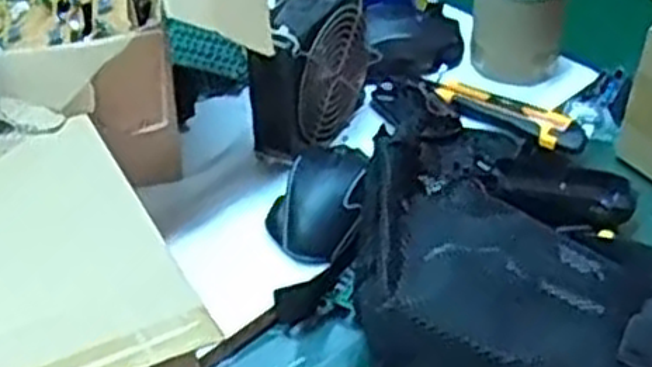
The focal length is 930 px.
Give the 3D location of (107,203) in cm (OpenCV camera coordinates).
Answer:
(-12.3, 1.1, 53.5)

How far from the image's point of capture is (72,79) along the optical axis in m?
0.594

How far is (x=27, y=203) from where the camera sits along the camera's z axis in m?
0.544

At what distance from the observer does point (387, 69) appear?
0.836m

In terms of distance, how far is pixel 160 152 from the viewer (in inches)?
28.92

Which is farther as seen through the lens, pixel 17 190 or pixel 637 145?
pixel 637 145

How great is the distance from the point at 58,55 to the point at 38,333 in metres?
0.200

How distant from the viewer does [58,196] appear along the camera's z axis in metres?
0.544

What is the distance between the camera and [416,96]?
81.0cm

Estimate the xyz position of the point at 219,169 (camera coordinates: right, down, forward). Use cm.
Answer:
(-8.3, -1.1, 73.7)

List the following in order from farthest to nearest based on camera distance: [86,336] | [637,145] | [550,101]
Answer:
[550,101], [637,145], [86,336]

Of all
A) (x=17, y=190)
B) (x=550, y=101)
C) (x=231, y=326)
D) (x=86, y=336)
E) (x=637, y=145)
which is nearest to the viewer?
(x=86, y=336)

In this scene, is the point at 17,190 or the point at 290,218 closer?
the point at 17,190

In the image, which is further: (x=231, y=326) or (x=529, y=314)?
(x=231, y=326)

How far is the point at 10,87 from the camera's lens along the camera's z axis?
582mm

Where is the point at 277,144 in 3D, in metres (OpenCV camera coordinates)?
(-0.038, -0.031, 0.737)

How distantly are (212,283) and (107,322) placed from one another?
0.191 metres

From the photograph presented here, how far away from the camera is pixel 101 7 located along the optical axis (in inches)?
25.89

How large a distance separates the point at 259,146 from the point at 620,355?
332mm

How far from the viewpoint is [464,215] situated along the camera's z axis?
62.1 cm

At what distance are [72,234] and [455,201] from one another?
10.26 inches

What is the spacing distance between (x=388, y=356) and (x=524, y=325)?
85mm

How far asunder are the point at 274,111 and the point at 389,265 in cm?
20.5
